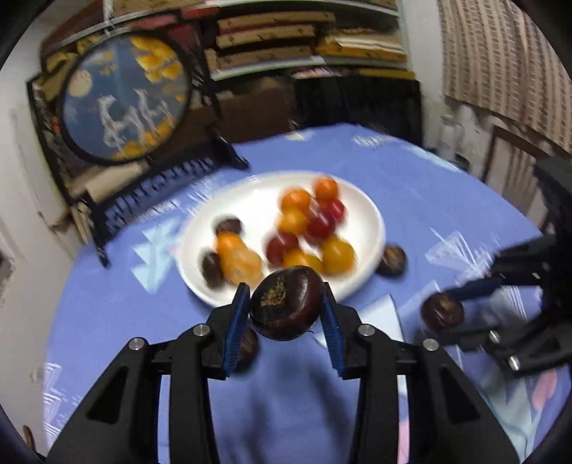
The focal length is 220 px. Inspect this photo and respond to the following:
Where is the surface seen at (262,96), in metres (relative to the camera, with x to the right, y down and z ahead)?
(-0.109, -0.751, 1.021)

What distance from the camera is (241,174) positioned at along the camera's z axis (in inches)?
19.15

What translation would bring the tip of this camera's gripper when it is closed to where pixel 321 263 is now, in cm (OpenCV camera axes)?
(3.8, -0.7, 8.0)

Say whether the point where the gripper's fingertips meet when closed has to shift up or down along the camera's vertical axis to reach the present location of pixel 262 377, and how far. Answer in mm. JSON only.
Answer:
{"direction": "down", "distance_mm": 88}

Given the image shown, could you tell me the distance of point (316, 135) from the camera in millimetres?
623

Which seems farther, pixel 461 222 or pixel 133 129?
pixel 133 129

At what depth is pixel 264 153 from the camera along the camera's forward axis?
0.565 meters

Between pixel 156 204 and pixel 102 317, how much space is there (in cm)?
28.8

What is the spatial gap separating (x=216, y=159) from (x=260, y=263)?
1.301 feet

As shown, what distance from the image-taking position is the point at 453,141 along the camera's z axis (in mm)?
992

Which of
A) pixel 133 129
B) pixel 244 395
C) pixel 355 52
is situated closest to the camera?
pixel 244 395

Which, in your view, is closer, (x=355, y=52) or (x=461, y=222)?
(x=461, y=222)

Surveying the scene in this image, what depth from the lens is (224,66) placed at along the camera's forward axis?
34.62 inches

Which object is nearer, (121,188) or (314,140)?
(121,188)

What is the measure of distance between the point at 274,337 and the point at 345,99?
1.308 meters

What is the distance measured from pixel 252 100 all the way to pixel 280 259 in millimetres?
1103

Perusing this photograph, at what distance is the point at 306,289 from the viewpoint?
10.1 centimetres

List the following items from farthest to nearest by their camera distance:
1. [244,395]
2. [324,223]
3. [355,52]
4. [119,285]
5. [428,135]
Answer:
1. [428,135]
2. [355,52]
3. [119,285]
4. [324,223]
5. [244,395]

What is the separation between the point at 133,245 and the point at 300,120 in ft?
3.489

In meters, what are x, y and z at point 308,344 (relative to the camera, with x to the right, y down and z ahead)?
(0.023, 0.099, 0.179)

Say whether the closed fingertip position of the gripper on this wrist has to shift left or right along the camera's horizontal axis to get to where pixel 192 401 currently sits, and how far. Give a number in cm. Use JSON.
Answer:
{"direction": "left", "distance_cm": 2.5}

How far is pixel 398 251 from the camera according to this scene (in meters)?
0.218

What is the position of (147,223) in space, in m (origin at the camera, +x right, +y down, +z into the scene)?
(-0.276, -0.023, 0.387)

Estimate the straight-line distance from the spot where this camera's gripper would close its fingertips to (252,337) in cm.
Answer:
7.5

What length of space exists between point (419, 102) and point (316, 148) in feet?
4.341

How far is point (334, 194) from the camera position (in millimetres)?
290

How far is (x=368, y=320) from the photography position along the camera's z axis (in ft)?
0.611
